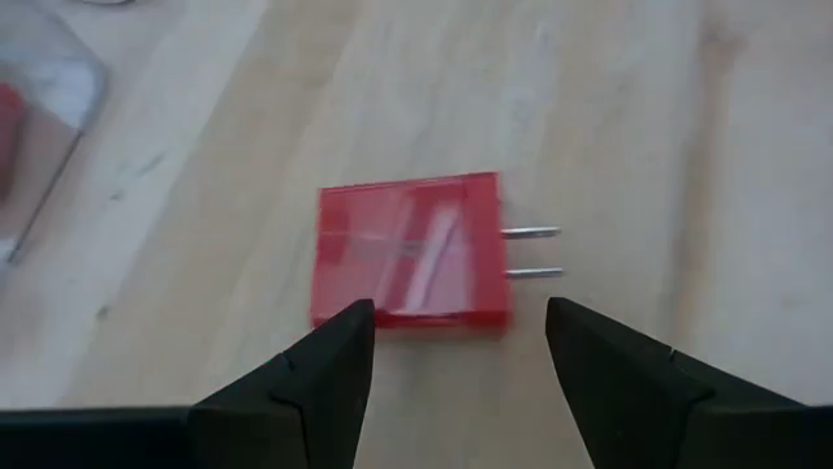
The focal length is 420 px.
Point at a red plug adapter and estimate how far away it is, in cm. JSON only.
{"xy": [411, 245], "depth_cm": 12.1}
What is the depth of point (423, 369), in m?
0.14
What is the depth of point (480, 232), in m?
0.12
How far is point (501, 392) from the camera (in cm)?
12.9
